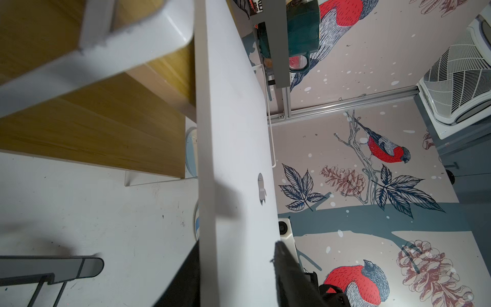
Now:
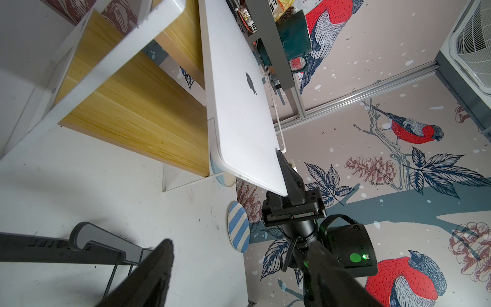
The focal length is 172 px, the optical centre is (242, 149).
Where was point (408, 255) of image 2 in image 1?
[362, 264]
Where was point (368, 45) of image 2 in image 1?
[364, 56]
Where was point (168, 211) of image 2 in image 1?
[125, 208]
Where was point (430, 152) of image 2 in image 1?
[396, 171]
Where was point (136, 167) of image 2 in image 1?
hidden
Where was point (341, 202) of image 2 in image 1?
[311, 208]
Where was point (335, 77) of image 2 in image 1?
[326, 82]
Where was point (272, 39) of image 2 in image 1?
[277, 27]
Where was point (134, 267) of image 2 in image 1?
[68, 284]
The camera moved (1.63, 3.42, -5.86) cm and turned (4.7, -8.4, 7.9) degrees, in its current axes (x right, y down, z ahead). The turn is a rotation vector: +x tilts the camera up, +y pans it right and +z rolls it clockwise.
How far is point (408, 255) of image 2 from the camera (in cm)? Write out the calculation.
Same point in image 1: (362, 264)
Lens distortion: small, but non-square pixels can throw off triangulation
Depth: about 57.9 cm
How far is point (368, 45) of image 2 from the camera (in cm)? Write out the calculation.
Same point in image 1: (364, 56)
Lens distortion: small, but non-square pixels can throw off triangulation
Depth: about 60.9 cm
